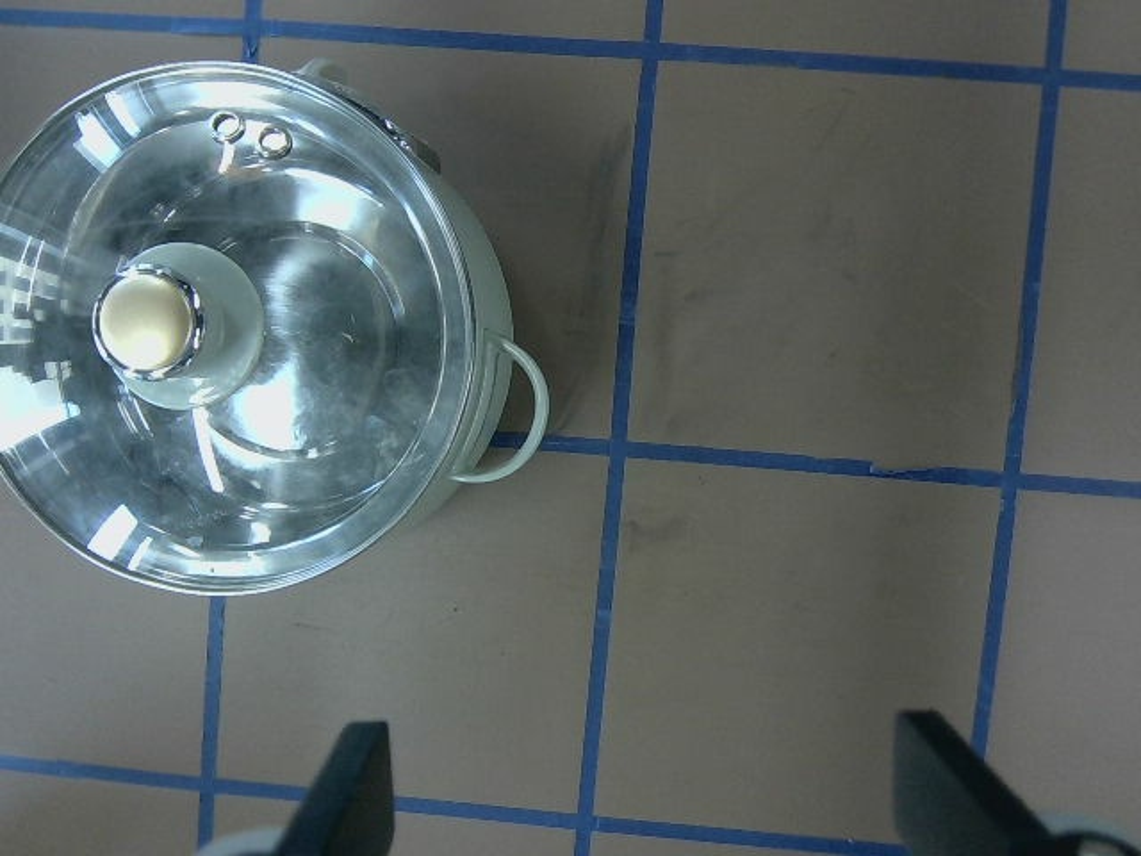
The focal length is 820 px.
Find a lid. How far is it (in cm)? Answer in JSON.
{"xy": [239, 334], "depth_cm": 34.0}
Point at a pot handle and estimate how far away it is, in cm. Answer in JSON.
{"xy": [525, 361], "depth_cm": 38.8}
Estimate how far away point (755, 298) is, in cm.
49.9
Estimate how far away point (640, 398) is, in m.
0.505
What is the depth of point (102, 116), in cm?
37.4
